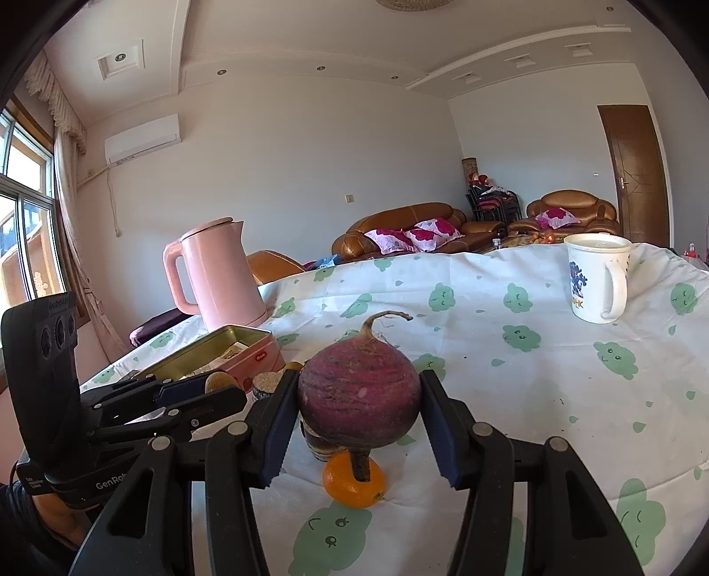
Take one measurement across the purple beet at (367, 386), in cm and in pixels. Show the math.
Real size: about 4.6 cm
Endpoints: (323, 349), (413, 424)
Size in pixels = sqrt((413 - 323)^2 + (424 - 349)^2) = 117 px
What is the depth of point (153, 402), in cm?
14.2
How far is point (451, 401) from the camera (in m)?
0.092
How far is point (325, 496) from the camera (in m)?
0.150
